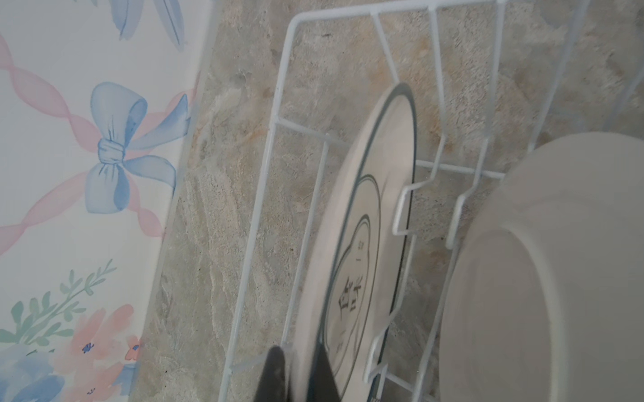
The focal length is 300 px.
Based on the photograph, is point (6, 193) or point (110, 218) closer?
point (6, 193)

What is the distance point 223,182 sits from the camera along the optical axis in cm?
34.2

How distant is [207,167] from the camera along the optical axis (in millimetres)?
355

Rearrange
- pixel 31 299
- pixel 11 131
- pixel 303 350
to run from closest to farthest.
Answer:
pixel 303 350 → pixel 11 131 → pixel 31 299

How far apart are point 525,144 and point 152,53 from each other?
37.9 centimetres

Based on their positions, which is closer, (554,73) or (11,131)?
(554,73)

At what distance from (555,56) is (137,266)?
47.5 centimetres

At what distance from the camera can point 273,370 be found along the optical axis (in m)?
0.081

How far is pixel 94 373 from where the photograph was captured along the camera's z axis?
1.252 feet

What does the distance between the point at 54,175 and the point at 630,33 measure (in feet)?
1.547

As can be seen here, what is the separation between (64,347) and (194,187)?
23.8 centimetres

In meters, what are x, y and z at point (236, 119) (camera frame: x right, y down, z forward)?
(-0.100, -0.087, 0.336)

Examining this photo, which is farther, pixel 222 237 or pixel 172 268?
pixel 172 268

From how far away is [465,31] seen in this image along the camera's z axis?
235 millimetres

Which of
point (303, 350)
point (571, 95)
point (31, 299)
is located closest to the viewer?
point (303, 350)

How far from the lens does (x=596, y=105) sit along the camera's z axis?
0.665 feet

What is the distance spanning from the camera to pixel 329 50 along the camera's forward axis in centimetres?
28.6

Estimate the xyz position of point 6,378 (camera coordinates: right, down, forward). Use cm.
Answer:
(-34.2, 18.0, 29.7)

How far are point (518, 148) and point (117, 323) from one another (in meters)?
0.483

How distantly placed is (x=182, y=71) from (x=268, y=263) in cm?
26.0

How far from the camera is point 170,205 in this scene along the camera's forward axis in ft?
1.347

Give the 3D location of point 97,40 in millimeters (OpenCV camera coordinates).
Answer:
(-235, -157, 287)

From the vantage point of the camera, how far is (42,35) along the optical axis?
24.9cm
